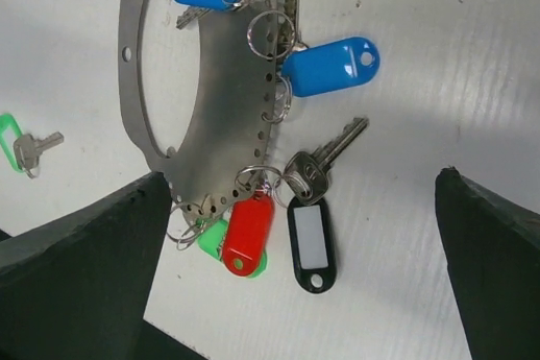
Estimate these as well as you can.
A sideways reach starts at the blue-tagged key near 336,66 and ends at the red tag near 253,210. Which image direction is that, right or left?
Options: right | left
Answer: left
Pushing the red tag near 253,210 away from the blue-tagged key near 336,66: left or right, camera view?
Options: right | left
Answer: left
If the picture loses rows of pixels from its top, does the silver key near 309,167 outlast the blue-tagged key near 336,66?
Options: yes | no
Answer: yes
